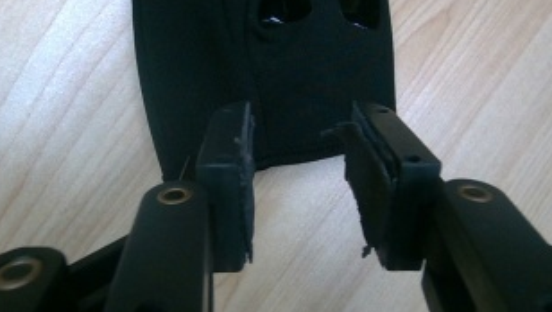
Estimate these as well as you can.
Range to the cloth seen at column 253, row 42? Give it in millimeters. 147 millimeters
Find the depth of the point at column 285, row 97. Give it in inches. 5.9 inches
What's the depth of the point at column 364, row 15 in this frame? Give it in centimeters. 15.6 centimeters
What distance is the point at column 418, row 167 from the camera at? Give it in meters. 0.077 meters
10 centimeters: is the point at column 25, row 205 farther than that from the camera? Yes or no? Yes
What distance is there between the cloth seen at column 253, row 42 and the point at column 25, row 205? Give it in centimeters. 10.2 centimeters
